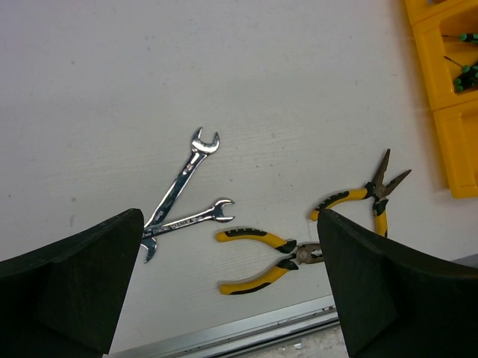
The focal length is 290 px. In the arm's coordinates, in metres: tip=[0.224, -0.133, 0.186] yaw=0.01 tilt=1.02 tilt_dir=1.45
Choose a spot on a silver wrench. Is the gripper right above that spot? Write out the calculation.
Silver wrench: at (213, 212)
Going straight down, the gripper lands at: (202, 217)
Gap right in the picture ≈ 0.012 m
Gap up in the picture ≈ 0.005 m
Picture right, in the arm's axes = (cos(yaw), sin(yaw)) = (cos(0.01), sin(0.01)) = (1.000, 0.010)
Picture up, in the arm's axes = (-sin(yaw), cos(yaw)) = (-0.010, 1.000)
Move = gap right · picture right + gap up · picture up = 0.012 · (1.000, 0.010) + 0.005 · (-0.010, 1.000) = (0.012, 0.005) m
Target = tip + move = (0.224, -0.133) + (0.012, 0.005) = (0.236, -0.128) m
Distance to move = √(0.012² + 0.005²) = 0.013 m
Lined up (within 0.02 m)? 0.013 < 0.02, so yes
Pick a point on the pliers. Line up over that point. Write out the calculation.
Pliers: at (304, 253)
Going straight down, the gripper lands at: (202, 217)
Gap right in the picture ≈ 0.120 m
Gap up in the picture ≈ -0.043 m
Picture right, in the arm's axes = (cos(yaw), sin(yaw)) = (cos(0.01), sin(0.01)) = (1.000, 0.010)
Picture up, in the arm's axes = (-sin(yaw), cos(yaw)) = (-0.010, 1.000)
Move = gap right · picture right + gap up · picture up = 0.120 · (1.000, 0.010) + (-0.043) · (-0.010, 1.000) = (0.120, -0.042) m
Target = tip + move = (0.224, -0.133) + (0.120, -0.042) = (0.344, -0.175) m
Distance to move = √(0.120² + (-0.042)²) = 0.127 m
Already lined up (within 0.02 m)? 0.127 ≥ 0.02, so no
